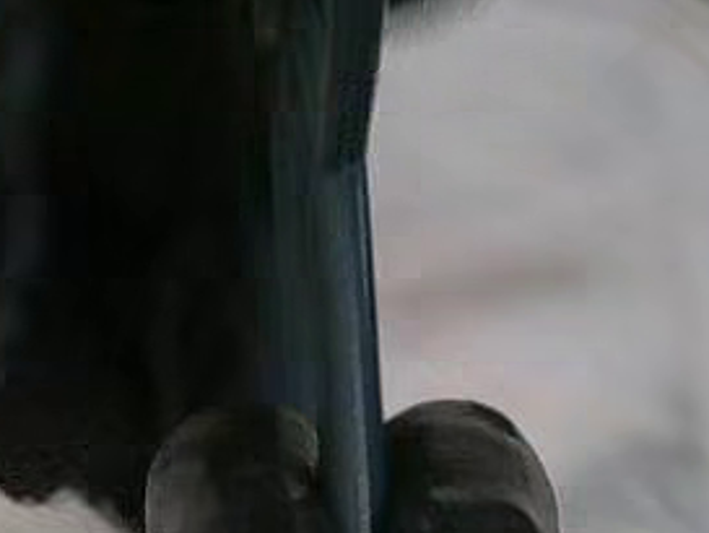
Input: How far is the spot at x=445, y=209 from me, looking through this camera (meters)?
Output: 0.991 m, roughly.
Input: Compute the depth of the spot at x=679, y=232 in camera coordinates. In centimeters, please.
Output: Maybe 100.4 cm.
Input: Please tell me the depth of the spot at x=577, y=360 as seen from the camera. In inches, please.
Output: Maybe 36.5 in.
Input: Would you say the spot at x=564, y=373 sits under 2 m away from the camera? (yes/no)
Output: yes
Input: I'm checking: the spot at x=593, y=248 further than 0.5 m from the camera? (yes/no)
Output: yes
